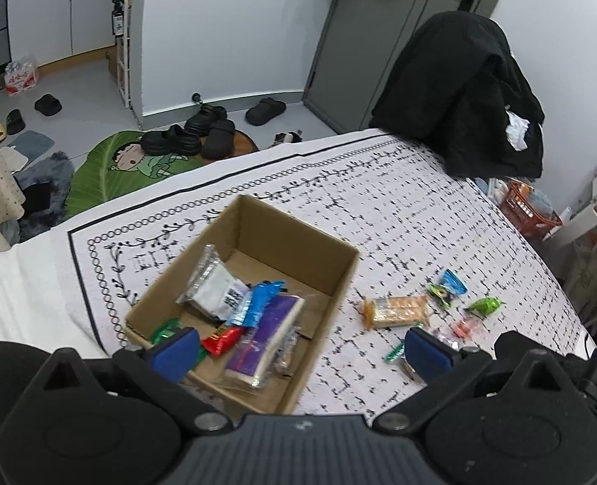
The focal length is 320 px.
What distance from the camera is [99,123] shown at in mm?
1199

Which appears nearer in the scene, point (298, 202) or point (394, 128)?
point (298, 202)

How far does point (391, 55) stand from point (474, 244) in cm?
102.3

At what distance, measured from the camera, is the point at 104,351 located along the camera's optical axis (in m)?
0.282

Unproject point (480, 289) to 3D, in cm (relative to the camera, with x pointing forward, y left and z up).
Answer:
(45.8, -30.5, -7.7)

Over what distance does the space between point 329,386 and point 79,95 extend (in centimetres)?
192.5

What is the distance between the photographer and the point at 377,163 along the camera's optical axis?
602 millimetres

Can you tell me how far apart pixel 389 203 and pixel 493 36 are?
56.1 cm

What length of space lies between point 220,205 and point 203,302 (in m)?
0.189

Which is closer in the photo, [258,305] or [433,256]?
[258,305]

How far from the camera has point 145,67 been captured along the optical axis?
102.5 centimetres

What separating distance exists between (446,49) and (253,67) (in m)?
1.058

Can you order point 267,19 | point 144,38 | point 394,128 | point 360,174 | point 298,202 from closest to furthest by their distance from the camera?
point 298,202 → point 360,174 → point 394,128 → point 144,38 → point 267,19

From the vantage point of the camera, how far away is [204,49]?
3.666 feet

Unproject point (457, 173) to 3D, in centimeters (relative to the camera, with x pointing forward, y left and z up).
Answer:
(62.5, -35.4, 15.8)

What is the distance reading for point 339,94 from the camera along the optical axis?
146.4cm

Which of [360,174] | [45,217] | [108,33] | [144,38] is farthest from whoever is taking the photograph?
[108,33]

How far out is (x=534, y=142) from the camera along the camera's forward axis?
64.4 cm

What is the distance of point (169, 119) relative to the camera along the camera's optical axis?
1.267 meters

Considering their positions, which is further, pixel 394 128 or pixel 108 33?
pixel 108 33

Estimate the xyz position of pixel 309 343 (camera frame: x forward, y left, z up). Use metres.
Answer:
(0.339, -0.012, -0.113)

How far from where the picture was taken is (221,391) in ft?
0.682

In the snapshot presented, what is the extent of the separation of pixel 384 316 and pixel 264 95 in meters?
1.447
